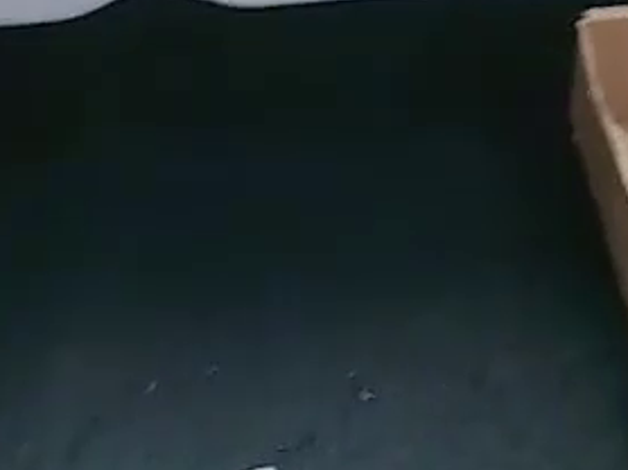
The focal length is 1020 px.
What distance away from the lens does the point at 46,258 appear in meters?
0.361

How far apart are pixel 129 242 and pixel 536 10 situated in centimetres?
22.6

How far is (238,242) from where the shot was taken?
0.364 m

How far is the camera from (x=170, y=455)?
296 mm

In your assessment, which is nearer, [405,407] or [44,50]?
[405,407]

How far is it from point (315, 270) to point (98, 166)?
103mm

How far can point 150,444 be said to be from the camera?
11.78 inches

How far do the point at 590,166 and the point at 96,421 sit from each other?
19.8 cm

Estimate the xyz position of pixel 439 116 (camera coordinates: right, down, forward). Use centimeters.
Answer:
(5.0, -4.7, 41.7)

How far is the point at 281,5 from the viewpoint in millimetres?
488

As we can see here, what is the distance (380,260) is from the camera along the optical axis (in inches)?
13.90

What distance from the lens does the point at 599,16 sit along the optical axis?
383 millimetres

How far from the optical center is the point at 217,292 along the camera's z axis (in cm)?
34.5

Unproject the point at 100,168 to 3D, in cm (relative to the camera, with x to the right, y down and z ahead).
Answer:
(-8.1, -2.5, 39.9)

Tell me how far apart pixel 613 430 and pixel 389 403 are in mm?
66

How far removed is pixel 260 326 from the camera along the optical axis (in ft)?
1.090

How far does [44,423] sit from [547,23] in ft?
0.946

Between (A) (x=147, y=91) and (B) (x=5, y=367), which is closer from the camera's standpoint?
(B) (x=5, y=367)

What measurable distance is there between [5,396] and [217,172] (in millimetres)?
122

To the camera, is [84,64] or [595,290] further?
[84,64]

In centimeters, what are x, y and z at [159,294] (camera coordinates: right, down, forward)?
(-5.2, 2.0, 34.5)
